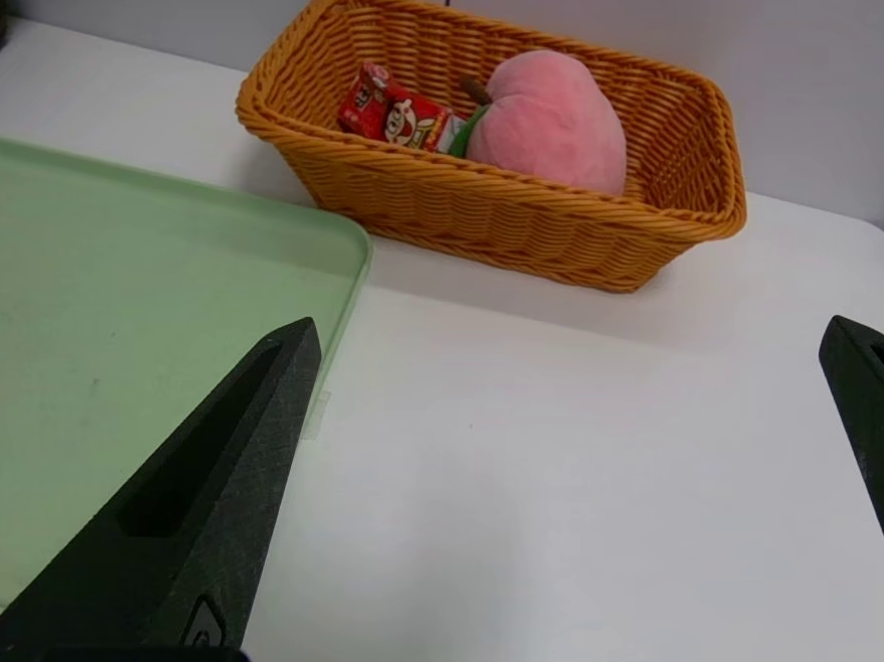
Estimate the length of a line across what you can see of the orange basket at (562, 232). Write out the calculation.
True span ≈ 28.9 cm
Edges: (245, 79), (744, 205)
Span in the image = √((744 − 245)² + (205 − 79)²) = 515 px
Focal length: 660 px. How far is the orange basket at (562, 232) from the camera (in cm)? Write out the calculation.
Distance = focal length × true span ÷ span in the image = 660 × 28.9 ÷ 515 = 37.0 cm
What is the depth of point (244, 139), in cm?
46.7
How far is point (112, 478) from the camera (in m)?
0.293
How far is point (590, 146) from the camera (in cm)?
39.6
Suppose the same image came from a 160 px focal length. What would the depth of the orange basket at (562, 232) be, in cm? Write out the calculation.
Distance = focal length × true span ÷ span in the image = 160 × 28.9 ÷ 515 = 9.0 cm
